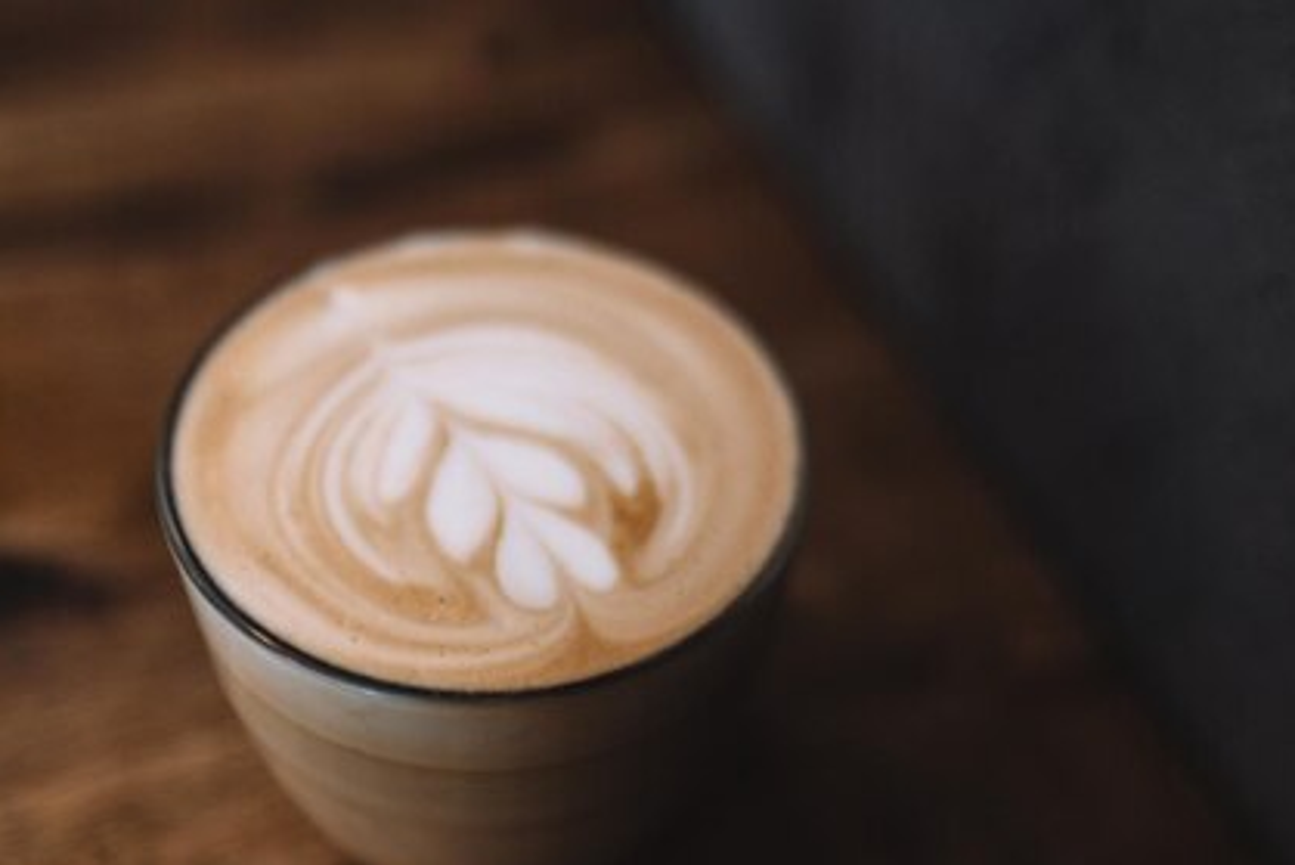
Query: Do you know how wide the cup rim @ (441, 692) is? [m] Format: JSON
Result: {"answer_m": 0.086}
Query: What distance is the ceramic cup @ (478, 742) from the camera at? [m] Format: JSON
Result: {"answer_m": 0.357}
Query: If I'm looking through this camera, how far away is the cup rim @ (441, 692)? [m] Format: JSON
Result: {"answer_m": 0.350}
